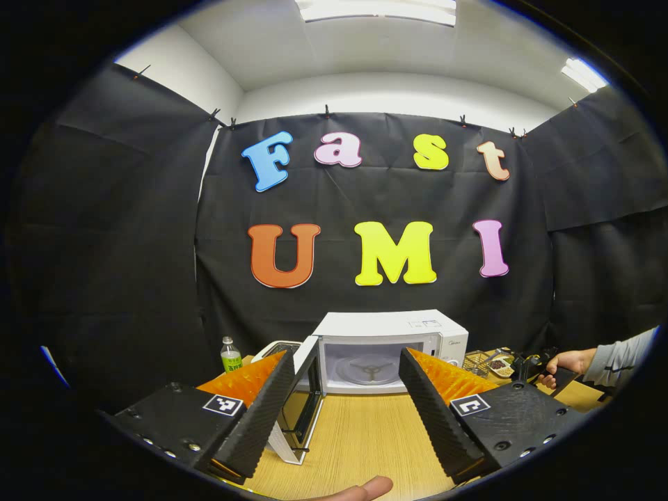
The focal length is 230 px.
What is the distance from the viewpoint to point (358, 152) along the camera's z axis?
95.8cm

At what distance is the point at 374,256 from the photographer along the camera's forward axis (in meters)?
0.886

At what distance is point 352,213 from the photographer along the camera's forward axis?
36.26 inches

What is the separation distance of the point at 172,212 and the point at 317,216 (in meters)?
0.635

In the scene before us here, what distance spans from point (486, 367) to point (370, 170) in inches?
40.46

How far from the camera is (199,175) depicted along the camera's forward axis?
85.2 centimetres

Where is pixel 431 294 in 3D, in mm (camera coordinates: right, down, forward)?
(394, 206, 831)

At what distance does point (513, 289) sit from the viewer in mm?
772

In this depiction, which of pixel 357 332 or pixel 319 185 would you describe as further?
pixel 319 185

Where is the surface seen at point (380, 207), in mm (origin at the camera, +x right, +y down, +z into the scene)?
(198, -212, 916)

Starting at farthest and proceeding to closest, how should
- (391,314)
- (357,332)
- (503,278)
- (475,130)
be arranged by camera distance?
(475,130), (503,278), (391,314), (357,332)

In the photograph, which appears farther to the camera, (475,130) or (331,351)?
(475,130)

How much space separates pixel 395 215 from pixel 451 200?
0.957ft

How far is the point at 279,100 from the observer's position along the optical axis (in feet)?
3.559

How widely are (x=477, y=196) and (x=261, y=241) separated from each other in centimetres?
101.8

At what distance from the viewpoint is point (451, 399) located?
67mm

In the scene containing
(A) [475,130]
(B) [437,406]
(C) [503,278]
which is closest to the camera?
(B) [437,406]

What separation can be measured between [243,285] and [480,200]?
3.812 feet

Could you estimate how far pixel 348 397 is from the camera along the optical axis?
1.634 ft

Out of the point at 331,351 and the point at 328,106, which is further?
the point at 328,106

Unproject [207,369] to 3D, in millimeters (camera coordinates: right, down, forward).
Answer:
(-600, 611, 760)

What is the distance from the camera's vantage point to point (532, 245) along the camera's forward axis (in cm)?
78.0

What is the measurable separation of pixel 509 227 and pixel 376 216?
2.189ft
